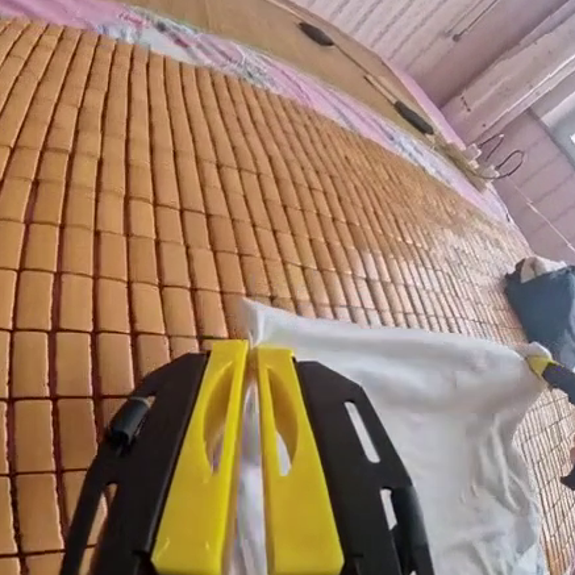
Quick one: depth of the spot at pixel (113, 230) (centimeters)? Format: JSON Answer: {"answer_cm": 23.1}
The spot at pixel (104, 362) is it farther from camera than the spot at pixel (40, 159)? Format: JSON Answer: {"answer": false}
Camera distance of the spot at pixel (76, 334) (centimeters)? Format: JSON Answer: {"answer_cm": 18.0}
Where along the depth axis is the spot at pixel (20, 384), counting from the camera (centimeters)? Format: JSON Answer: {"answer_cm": 14.8}
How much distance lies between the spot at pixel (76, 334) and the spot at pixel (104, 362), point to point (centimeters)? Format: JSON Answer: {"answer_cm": 2.2}
